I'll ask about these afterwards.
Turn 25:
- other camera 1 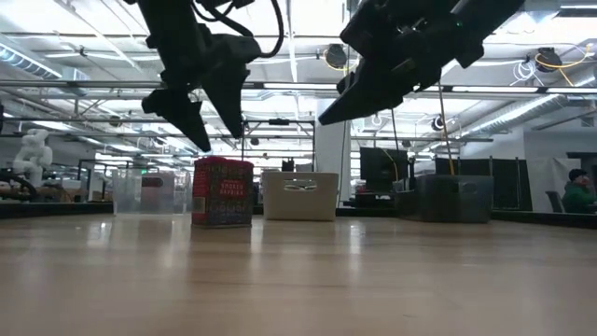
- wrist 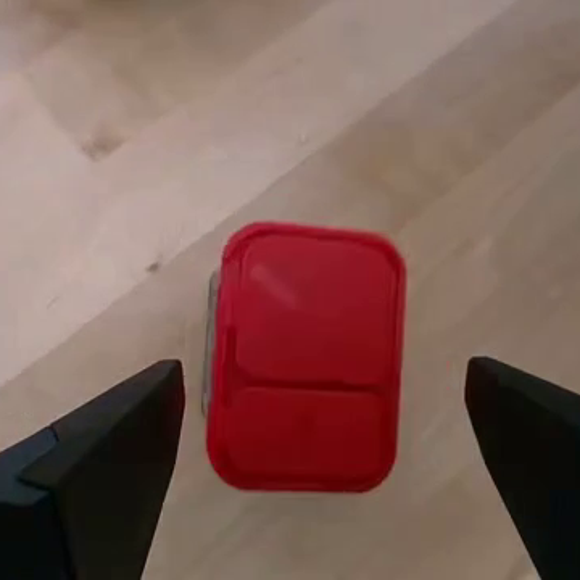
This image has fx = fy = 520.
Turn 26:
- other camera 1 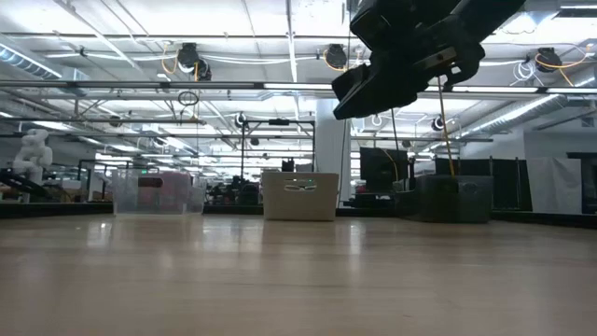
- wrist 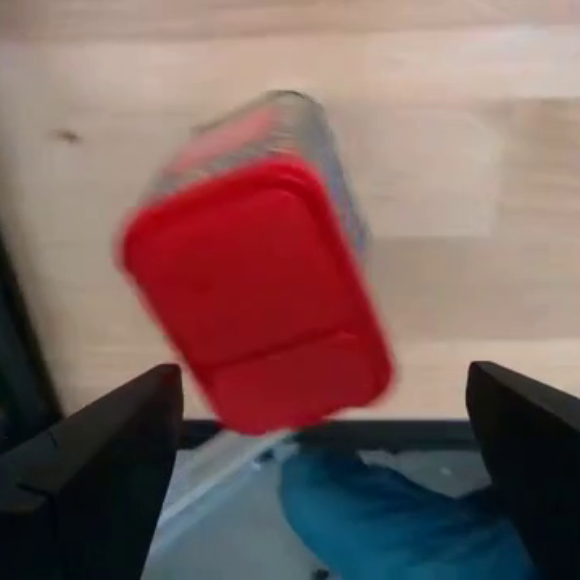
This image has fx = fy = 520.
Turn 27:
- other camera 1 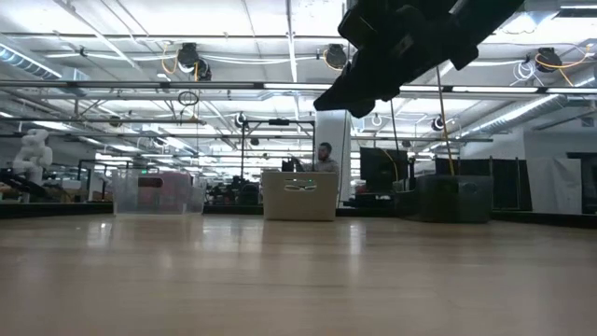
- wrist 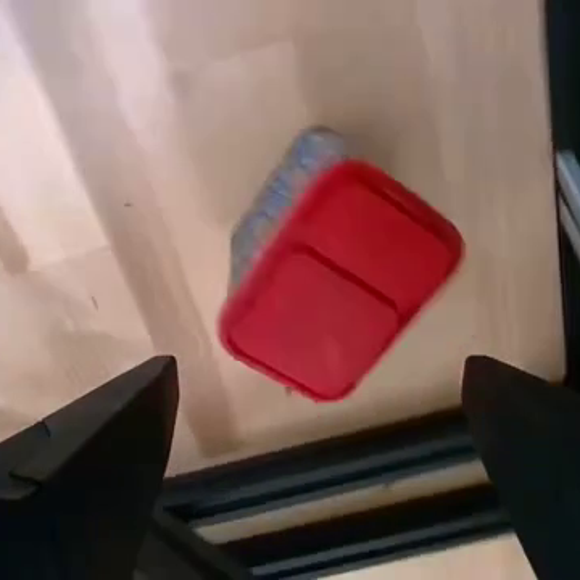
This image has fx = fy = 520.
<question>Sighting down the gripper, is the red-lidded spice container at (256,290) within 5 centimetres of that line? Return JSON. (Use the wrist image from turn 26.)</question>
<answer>{"answer": true}</answer>
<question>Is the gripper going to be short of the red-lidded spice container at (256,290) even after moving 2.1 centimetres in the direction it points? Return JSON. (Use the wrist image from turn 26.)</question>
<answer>{"answer": false}</answer>
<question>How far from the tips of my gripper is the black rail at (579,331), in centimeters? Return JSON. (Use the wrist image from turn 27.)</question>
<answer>{"answer_cm": 18.6}</answer>
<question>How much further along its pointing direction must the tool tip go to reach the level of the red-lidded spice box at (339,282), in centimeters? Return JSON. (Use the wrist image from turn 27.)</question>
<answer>{"answer_cm": 3.7}</answer>
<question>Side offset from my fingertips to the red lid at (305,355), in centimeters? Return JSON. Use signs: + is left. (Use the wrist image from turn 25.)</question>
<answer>{"left_cm": 0.2}</answer>
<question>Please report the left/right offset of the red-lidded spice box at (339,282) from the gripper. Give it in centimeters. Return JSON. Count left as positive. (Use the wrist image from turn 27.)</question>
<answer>{"left_cm": -0.8}</answer>
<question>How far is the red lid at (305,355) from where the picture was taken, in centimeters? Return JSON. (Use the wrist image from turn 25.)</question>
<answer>{"answer_cm": 12.6}</answer>
